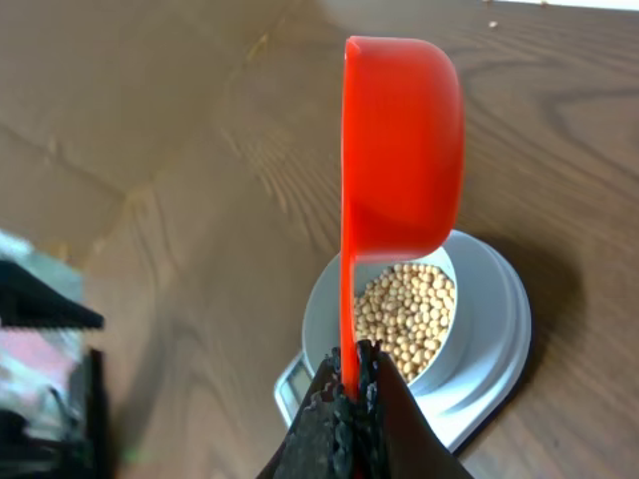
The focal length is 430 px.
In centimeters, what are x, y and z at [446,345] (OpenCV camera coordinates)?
(7.1, 5.9, 23.6)

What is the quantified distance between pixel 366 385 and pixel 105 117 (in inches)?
37.75

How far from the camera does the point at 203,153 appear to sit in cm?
84.7

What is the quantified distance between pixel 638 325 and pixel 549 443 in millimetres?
89

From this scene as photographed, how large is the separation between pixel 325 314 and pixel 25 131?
32.10 inches

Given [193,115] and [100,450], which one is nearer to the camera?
[100,450]

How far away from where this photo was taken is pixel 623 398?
0.774 ft

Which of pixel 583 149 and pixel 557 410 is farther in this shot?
pixel 583 149

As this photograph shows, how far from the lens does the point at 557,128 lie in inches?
13.68

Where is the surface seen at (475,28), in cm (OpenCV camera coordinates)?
(17.9, -24.1, 47.9)

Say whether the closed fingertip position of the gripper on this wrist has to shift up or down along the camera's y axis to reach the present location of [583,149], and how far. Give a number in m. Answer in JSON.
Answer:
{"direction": "up", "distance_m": 0.104}

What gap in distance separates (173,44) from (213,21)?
0.303 ft

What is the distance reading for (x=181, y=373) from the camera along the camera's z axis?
0.541 meters

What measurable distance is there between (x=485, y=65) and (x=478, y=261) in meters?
0.255

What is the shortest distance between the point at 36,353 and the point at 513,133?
1.192 meters

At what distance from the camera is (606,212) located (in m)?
0.290

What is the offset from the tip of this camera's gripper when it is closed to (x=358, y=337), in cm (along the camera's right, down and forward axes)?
(2.4, 3.7, 21.8)

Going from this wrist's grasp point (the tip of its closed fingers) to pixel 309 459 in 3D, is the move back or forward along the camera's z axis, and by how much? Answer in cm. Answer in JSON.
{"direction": "back", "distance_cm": 3.2}

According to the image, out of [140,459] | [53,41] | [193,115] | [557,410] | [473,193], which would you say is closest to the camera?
[557,410]

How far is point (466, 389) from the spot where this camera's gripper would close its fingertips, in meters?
0.197

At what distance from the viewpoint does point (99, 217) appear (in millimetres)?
978

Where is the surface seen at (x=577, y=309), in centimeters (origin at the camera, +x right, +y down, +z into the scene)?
(17.0, 4.6, 27.4)

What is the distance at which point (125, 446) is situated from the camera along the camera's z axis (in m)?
0.547

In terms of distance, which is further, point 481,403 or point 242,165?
point 242,165

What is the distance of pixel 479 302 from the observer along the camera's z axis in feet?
0.906

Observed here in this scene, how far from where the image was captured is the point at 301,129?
2.080 ft

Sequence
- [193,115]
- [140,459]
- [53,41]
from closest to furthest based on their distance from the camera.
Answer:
1. [140,459]
2. [53,41]
3. [193,115]
